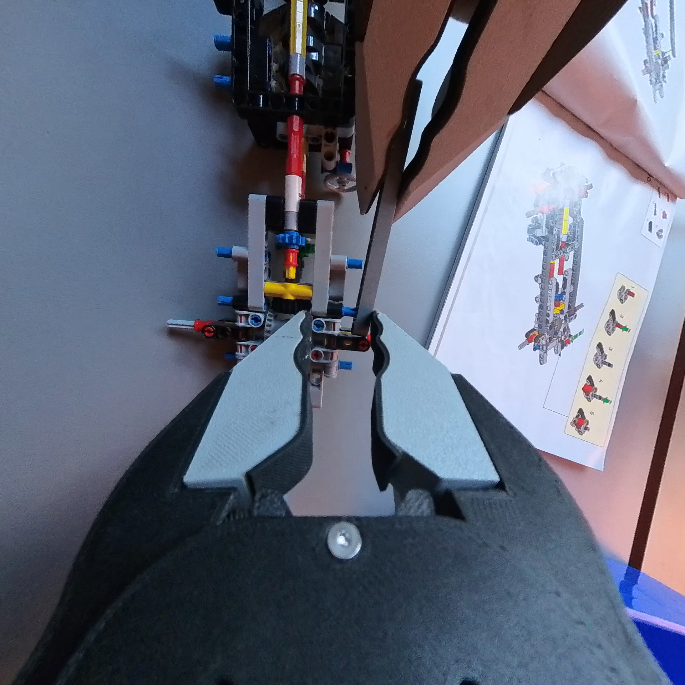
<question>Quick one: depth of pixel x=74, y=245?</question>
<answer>15.2 cm.</answer>
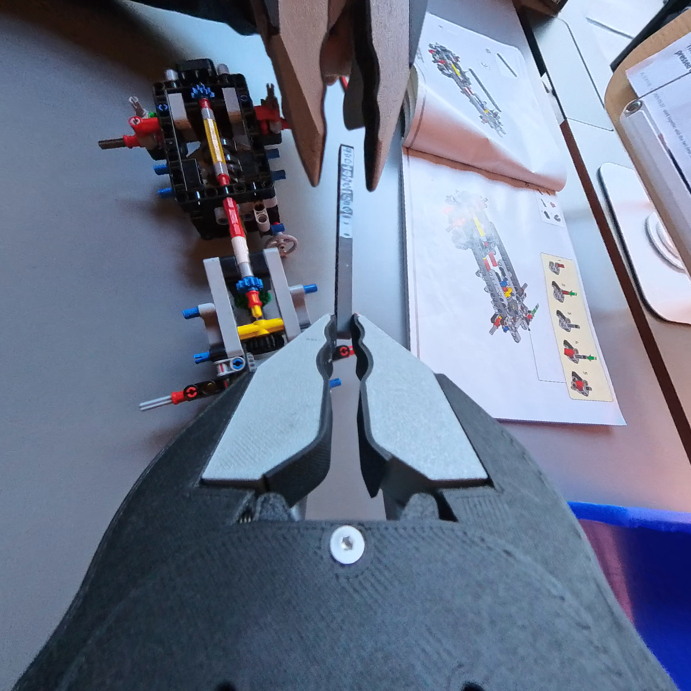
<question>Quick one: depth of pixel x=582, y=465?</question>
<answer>23.0 cm.</answer>
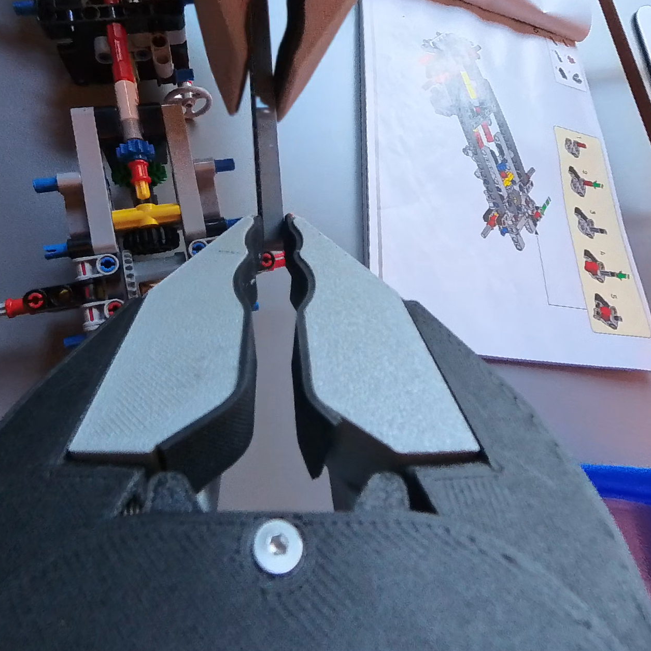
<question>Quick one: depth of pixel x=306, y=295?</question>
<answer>10.1 cm.</answer>
